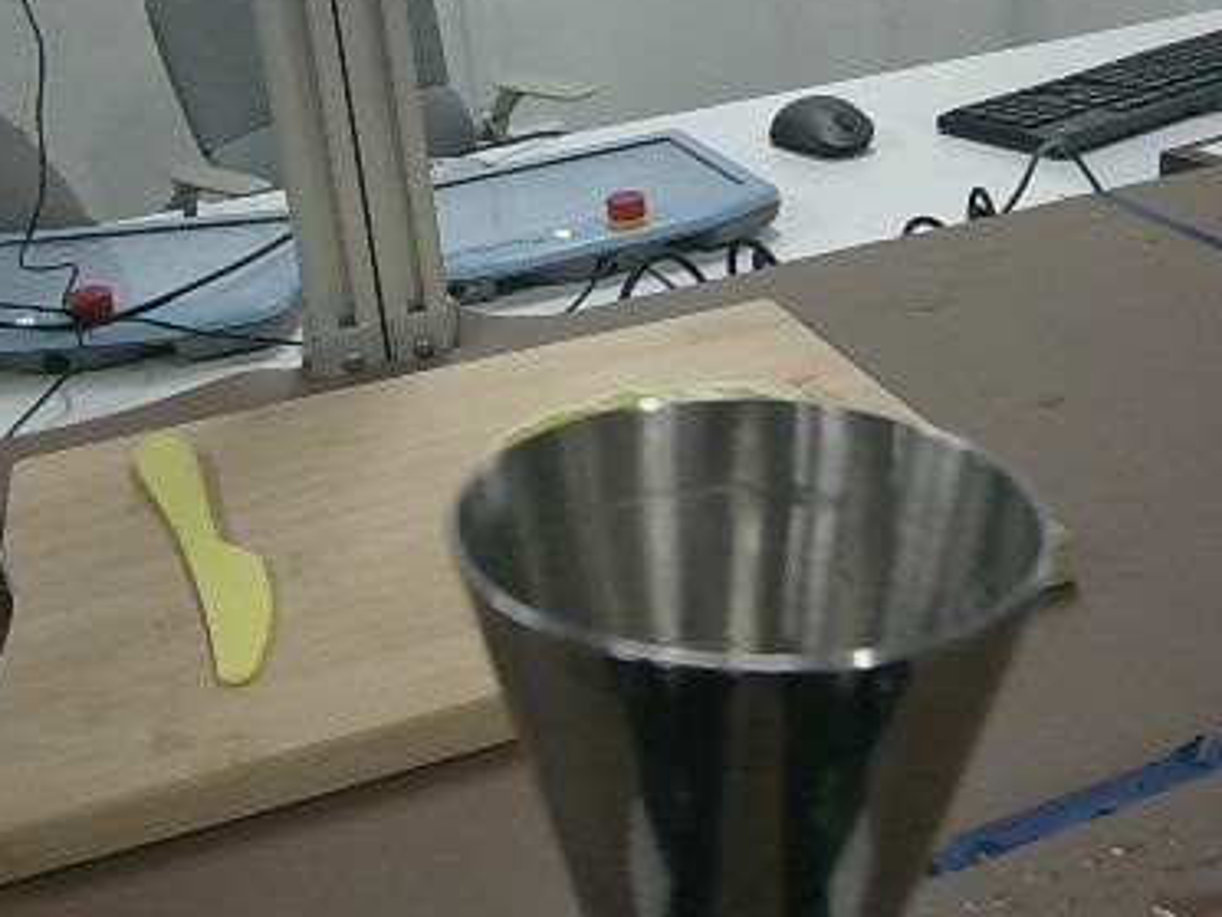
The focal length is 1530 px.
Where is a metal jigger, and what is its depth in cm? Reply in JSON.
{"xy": [753, 603], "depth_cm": 18.0}
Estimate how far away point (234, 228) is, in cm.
117.1
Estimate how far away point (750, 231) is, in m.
1.124
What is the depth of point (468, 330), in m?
0.713
